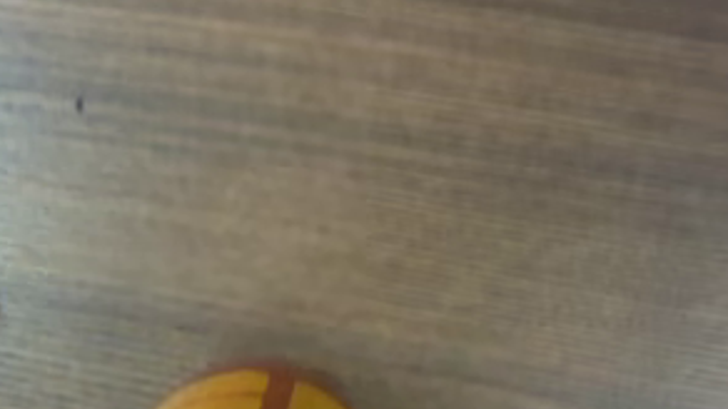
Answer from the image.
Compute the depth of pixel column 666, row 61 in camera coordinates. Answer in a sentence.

The camera's distance to pixel column 666, row 61 comes out to 0.240 m.

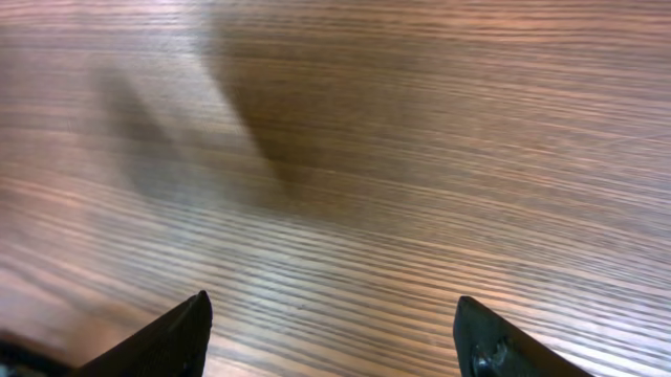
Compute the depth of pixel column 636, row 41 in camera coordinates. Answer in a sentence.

The camera's distance to pixel column 636, row 41 comes out to 0.158 m.

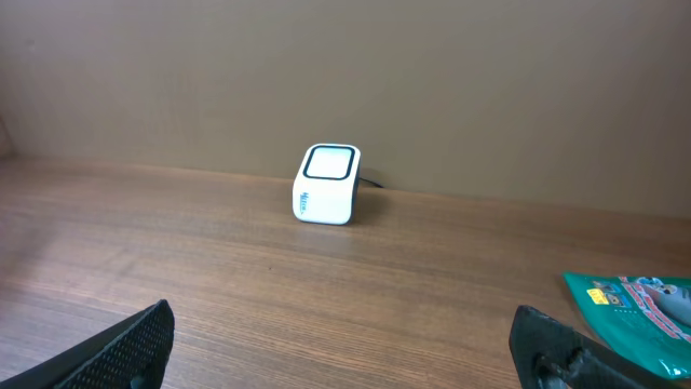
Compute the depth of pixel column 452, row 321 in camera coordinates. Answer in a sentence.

The camera's distance to pixel column 452, row 321 comes out to 0.350 m.

